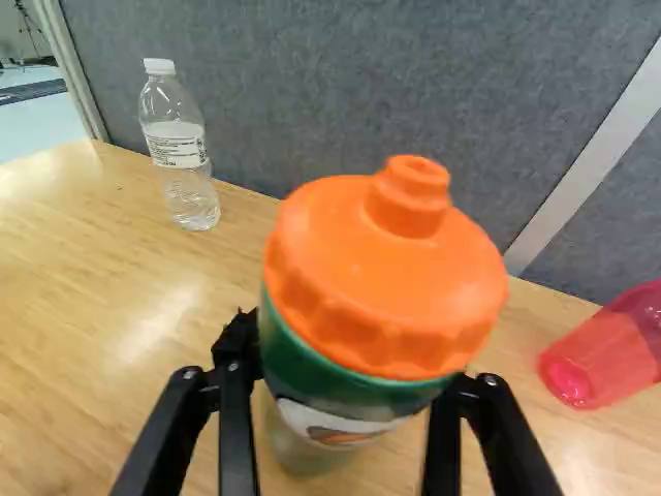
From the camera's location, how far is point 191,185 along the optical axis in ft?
1.035

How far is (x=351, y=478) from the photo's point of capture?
183 mm

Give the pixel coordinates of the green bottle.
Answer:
(321, 364)

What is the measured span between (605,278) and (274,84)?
56.7 cm

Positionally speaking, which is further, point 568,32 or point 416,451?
point 568,32

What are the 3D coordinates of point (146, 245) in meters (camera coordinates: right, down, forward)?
(-0.256, -0.017, 0.328)

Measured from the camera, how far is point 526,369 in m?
0.266

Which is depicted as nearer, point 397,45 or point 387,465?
point 387,465

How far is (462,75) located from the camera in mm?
280

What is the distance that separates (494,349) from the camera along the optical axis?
27.8cm

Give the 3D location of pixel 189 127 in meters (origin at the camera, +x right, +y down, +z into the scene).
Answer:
(-0.170, -0.150, 0.281)

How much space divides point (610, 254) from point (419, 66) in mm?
365

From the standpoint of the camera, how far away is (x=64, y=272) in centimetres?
28.2

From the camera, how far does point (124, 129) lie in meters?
0.513

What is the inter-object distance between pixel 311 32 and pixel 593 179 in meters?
0.390

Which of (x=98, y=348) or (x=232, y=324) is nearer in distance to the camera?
(x=232, y=324)

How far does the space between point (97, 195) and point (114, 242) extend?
137 mm

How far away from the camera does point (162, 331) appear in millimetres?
247
